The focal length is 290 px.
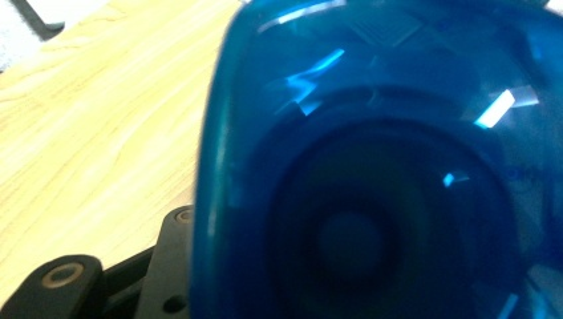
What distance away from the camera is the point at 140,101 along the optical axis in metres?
0.227

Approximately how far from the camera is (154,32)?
0.813 ft

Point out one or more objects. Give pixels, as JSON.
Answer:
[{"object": "blue see-through container", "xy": [371, 165]}]

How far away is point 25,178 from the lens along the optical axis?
0.210 m

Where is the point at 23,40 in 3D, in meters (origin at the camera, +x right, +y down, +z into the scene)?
(-0.897, -0.414, 0.994)

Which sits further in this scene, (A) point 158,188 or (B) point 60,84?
(B) point 60,84

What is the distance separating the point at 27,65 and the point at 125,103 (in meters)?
0.098

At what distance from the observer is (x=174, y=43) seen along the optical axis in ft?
0.800

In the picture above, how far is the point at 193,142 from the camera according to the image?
21.5 cm

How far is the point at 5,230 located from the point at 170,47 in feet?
0.589

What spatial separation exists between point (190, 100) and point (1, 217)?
0.506ft

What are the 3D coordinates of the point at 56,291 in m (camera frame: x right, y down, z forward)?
(-0.041, 0.024, 0.053)

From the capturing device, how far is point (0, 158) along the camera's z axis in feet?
0.707

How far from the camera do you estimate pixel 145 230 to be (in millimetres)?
196

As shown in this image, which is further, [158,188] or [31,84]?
[31,84]

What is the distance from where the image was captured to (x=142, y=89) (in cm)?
23.0

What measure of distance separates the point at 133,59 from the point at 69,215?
13.2 cm
